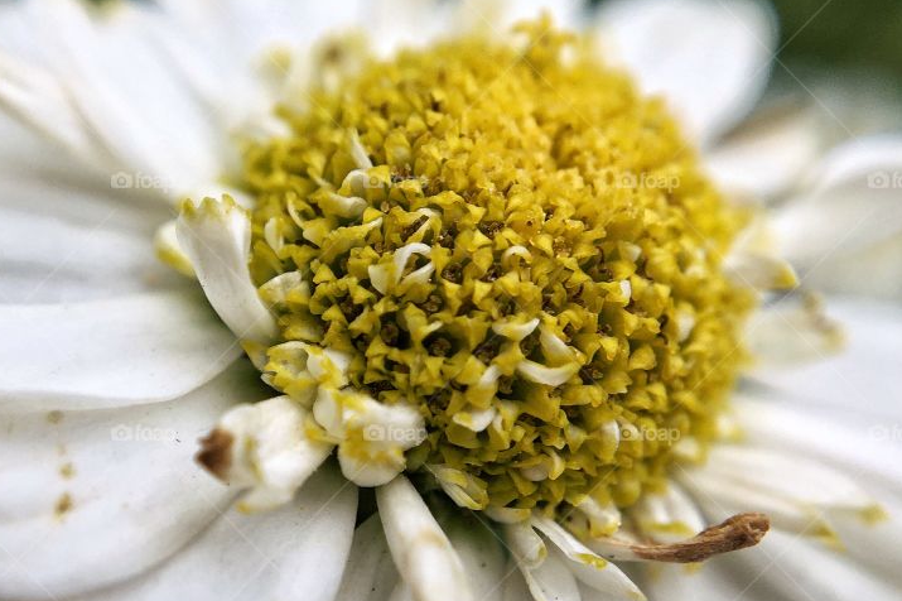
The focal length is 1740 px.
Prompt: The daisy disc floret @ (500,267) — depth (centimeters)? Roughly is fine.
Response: 5 cm

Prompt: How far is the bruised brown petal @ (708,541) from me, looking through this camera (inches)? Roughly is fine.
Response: 2 in

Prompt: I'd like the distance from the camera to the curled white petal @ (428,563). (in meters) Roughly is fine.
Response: 0.05 m

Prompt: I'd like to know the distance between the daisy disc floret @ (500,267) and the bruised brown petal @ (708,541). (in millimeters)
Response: 10 mm

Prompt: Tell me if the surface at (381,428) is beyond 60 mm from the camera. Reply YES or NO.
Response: NO

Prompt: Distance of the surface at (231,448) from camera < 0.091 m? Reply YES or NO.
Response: YES

